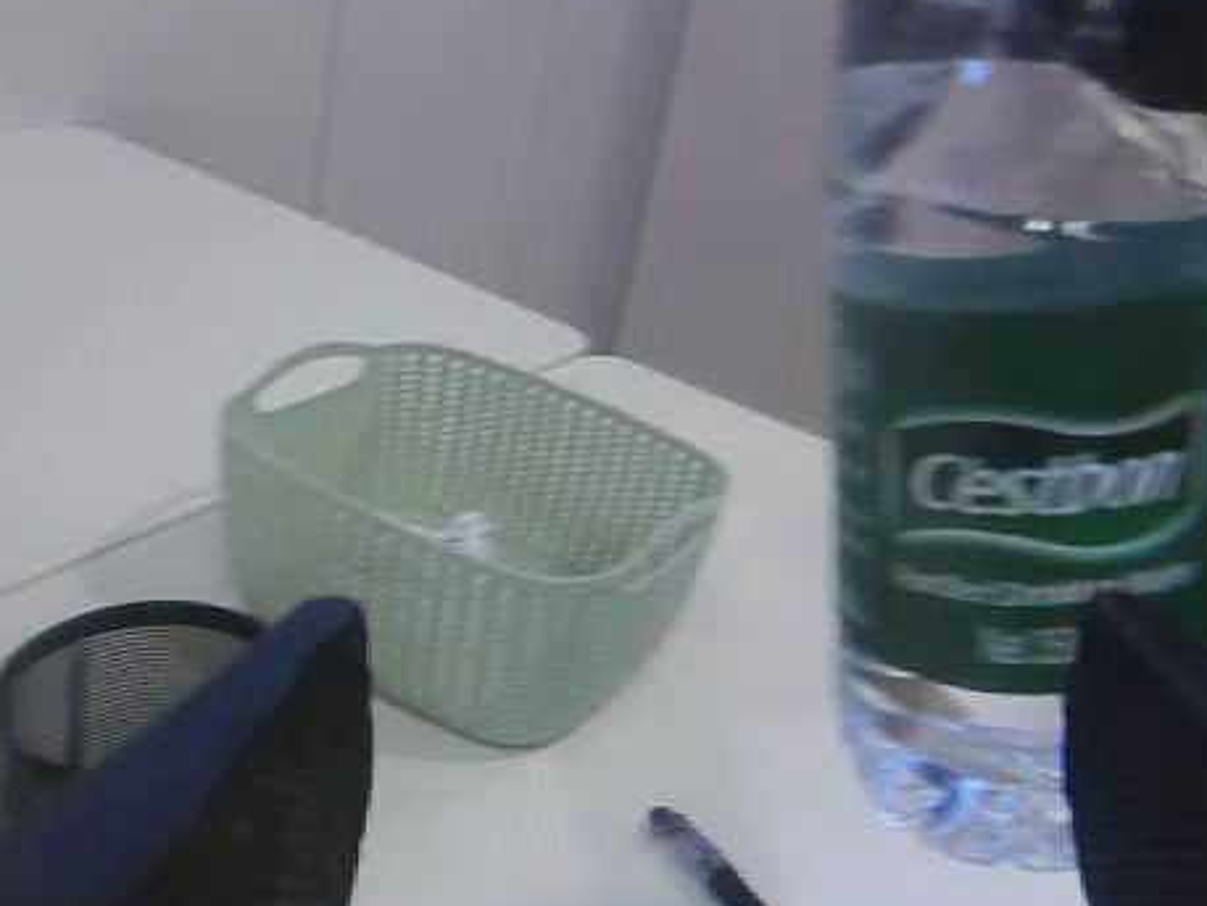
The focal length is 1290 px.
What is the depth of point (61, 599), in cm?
57.5
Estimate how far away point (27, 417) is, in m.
0.712
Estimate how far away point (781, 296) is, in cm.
188.2
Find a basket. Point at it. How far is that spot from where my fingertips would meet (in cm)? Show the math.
Where the fingertips would meet: pixel (721, 688), depth ≈ 12.0 cm
Basket: pixel (517, 533), depth ≈ 66.8 cm
Ahead = object depth − fingertip depth = 66.8 − 12.0 = 54.8 cm
Right of the fingertips ≈ -9.5 cm
Down from the fingertips ≈ 6.4 cm
Straight-line distance = √(ahead² + right² + down²) = √(54.8² + (-9.5)² + 6.4²) = 56.0 cm
